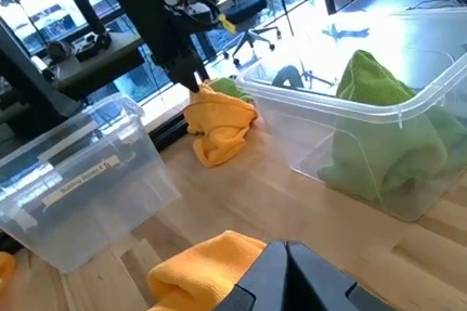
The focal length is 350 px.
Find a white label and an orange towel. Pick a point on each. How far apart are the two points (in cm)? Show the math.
White label: pixel (111, 162), depth ≈ 48.1 cm
Orange towel: pixel (219, 115), depth ≈ 60.7 cm
Gap across the image ≈ 16.4 cm
Depth gap = 60.7 − 48.1 = 12.6 cm
Total distance = √(gap across the image² + depth gap²) = √(16.4² + 12.6²) = 20.7 cm
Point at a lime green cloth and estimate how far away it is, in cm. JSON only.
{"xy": [387, 155], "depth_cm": 33.2}
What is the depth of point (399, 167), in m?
0.34
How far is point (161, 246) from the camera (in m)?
0.49
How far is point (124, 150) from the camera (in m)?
0.48
